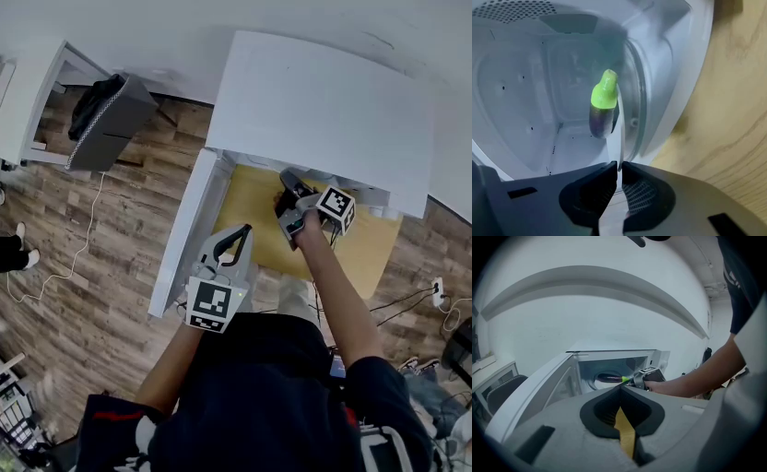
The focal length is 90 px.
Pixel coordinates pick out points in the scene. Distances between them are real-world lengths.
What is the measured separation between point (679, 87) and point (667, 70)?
0.02m

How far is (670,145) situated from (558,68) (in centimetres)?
31.4

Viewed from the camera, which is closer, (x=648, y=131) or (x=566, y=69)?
(x=648, y=131)

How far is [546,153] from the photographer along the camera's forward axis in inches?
7.49

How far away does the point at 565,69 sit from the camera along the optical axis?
21.7 cm

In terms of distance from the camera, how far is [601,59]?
0.23 meters

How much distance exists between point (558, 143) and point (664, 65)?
0.31 metres

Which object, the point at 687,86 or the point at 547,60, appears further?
the point at 547,60

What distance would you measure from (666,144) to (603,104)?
114 mm

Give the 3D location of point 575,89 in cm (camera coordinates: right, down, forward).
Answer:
(-13.6, -8.9, 26.5)

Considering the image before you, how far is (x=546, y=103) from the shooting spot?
0.23 metres

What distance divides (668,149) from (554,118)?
33.0 cm

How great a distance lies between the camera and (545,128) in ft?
0.73

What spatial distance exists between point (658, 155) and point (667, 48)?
159 mm

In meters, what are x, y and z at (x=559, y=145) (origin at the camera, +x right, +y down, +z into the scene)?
(-0.178, 0.083, 0.241)

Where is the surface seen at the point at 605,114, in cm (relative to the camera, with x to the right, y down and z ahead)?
(-1.7, -0.4, 11.0)

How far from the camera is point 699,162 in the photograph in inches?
3.22

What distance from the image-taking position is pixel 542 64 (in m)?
0.18

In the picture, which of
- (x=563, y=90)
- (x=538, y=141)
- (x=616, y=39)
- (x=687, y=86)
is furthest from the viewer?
(x=563, y=90)

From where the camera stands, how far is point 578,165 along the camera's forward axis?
21.5 centimetres

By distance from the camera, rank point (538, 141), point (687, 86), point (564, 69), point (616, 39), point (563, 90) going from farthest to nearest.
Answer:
point (563, 90), point (564, 69), point (538, 141), point (616, 39), point (687, 86)

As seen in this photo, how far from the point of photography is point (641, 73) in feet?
0.30
